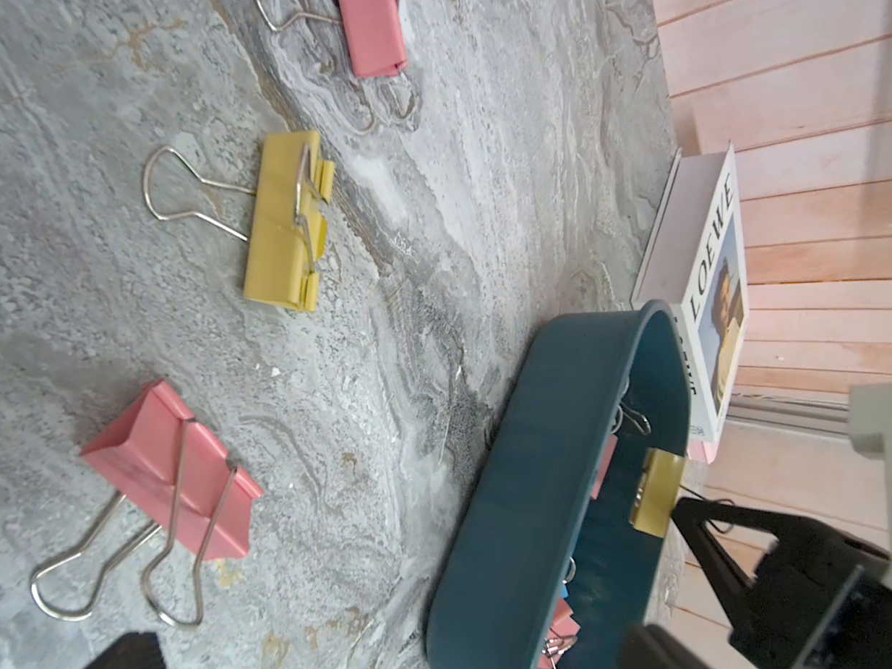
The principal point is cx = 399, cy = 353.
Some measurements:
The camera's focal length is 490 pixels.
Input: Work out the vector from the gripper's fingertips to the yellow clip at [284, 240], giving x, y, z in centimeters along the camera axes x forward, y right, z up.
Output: (5.5, -3.3, 8.8)
